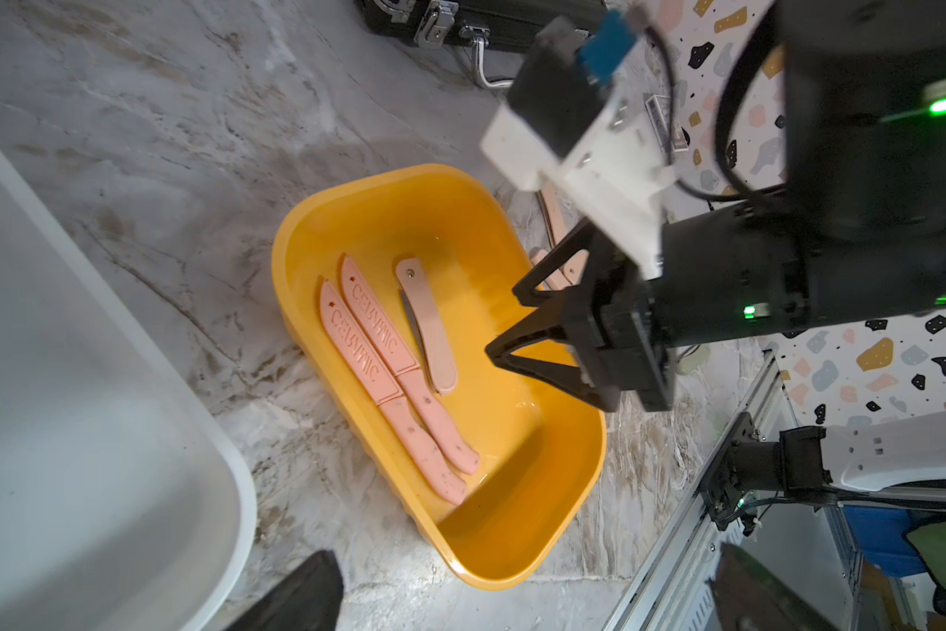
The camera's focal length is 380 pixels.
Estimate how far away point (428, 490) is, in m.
0.269
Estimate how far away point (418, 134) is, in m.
0.322
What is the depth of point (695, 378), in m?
0.549
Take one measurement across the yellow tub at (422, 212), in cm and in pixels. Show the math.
True size ≈ 24.2 cm
Edges: (341, 185), (563, 530)
Size in the image = √((563 - 341)² + (530 - 185)²) = 410 px
